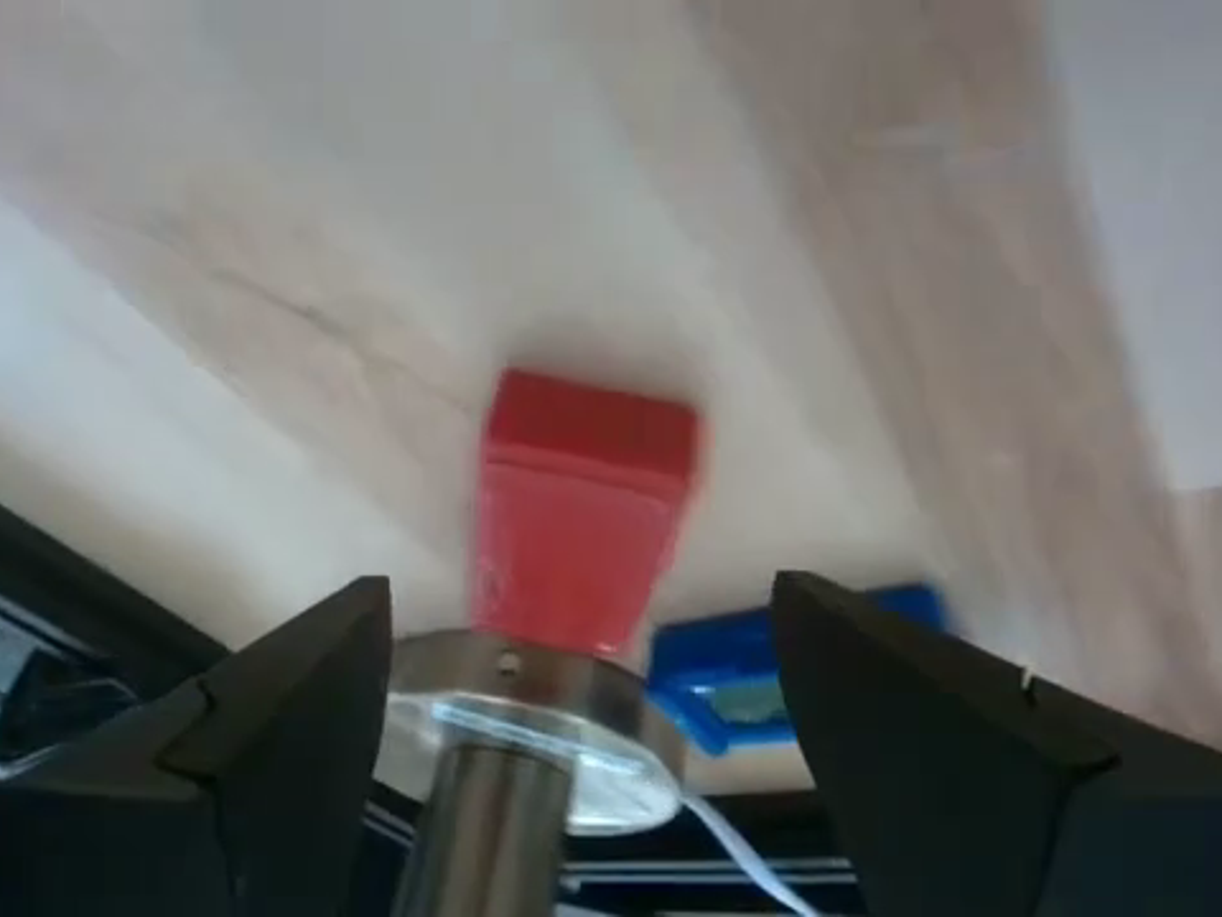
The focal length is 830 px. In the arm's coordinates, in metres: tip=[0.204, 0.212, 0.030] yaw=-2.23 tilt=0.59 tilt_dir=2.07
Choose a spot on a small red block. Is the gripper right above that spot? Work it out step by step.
Small red block: pixel (581, 520)
Spot straight below the gripper: (646, 393)
Gap right in the image ≈ -0.007 m
Gap up in the image ≈ -0.021 m
Image right, in the arm's axes = (cos(yaw), sin(yaw)) = (cos(-2.23), sin(-2.23)) = (-0.612, -0.790)
Image up, in the arm's axes = (-sin(yaw), cos(yaw)) = (0.790, -0.612)
Move = gap right × image right + gap up × image up = -0.007 × (-0.612, -0.790) + (-0.021) × (0.790, -0.612) = (-0.012, 0.018) m
Goal = tip + move = (0.204, 0.212) + (-0.012, 0.018) = (0.192, 0.230) m
Length of the move = √((-0.012)² + 0.018²) = 0.022 m
Lined up (within 0.02 m)? 0.022 ≥ 0.02, so no
